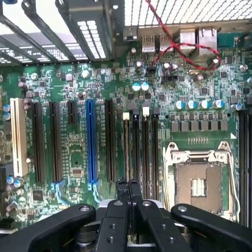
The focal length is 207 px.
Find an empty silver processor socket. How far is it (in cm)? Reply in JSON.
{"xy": [198, 181], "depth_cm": 22.8}
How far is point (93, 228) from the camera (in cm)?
9.9
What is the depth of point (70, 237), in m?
0.10
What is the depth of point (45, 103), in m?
0.24
